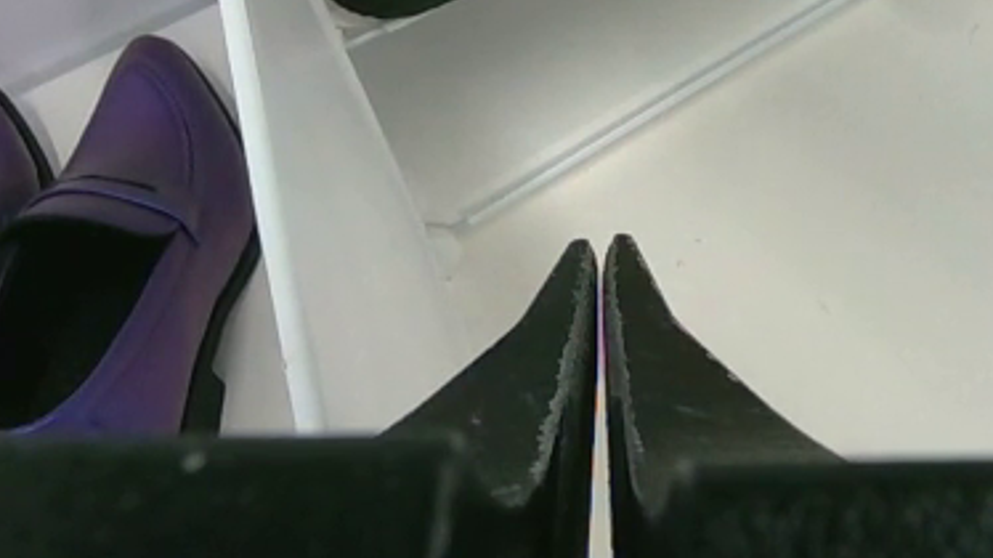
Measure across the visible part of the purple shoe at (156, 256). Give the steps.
Actual size ≈ 11.1 cm
Opposite edges: (14, 222), (247, 278)
Size in the image = √((247 - 14)² + (278 - 222)²) = 240 px
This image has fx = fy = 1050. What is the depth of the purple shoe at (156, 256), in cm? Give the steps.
Depth = focal length × actual size / size in the image = 1050 × 11.1 / 240 = 48.6 cm
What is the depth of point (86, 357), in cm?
46.6
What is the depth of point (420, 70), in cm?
63.0
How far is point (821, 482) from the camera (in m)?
0.034
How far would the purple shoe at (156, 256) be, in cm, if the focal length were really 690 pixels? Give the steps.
Depth = focal length × actual size / size in the image = 690 × 11.1 / 240 = 31.9 cm
